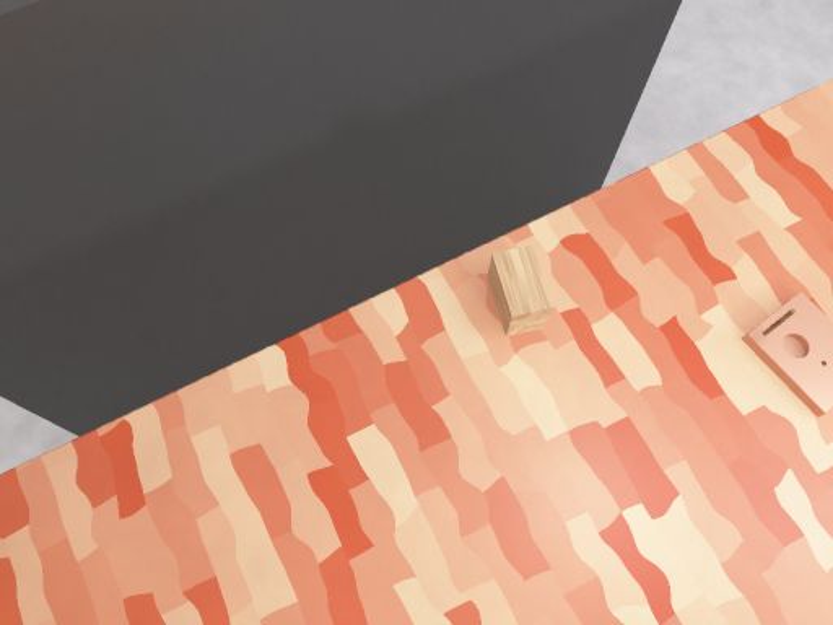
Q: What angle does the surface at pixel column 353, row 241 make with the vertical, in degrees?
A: 0 degrees
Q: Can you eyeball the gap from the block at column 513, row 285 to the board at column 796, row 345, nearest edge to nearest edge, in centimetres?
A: 17.3 cm
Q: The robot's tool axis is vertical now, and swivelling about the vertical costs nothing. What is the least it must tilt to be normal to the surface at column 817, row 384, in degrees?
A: 0 degrees
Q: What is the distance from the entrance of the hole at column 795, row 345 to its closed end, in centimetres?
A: 0.9 cm
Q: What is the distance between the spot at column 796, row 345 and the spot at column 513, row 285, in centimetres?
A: 25.6 cm
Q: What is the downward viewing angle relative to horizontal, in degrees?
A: 67 degrees
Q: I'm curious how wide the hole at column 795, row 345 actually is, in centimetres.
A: 2.3 cm
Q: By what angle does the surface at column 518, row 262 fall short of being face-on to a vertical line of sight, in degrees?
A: 0 degrees
